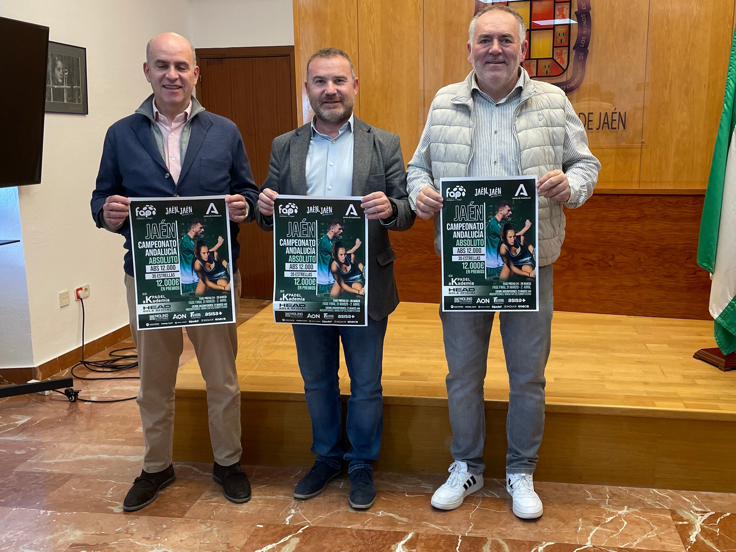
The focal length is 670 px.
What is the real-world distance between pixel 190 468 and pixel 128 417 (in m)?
0.76

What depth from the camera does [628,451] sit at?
7.84 feet

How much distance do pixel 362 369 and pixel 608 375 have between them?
1115 millimetres

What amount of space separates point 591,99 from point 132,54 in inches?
123

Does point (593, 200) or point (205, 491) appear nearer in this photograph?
point (205, 491)

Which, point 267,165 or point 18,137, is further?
point 267,165

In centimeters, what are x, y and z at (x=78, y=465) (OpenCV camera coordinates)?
(-115, 75, 274)

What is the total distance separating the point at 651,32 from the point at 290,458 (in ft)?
10.1

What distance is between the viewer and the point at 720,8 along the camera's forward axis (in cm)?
363

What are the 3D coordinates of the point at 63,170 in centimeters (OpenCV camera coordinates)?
(-176, -62, 400)

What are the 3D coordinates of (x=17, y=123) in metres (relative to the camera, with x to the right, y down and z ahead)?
(-1.66, -0.72, 3.29)

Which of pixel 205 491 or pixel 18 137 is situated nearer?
pixel 205 491

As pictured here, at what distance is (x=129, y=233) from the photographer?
7.06ft

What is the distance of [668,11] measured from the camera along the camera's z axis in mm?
3724

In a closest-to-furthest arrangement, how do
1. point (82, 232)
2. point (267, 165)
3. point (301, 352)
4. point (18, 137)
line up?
point (301, 352)
point (18, 137)
point (82, 232)
point (267, 165)

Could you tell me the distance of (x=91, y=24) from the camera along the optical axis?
4.26m

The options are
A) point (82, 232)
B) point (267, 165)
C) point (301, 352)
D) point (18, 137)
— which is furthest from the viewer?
point (267, 165)

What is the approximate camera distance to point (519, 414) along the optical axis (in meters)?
2.17

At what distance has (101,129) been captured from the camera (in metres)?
4.40

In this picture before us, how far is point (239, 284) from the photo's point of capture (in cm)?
231

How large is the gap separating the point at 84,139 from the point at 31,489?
2.37m

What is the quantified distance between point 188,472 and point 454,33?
290 cm

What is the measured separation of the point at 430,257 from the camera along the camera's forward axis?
404 centimetres
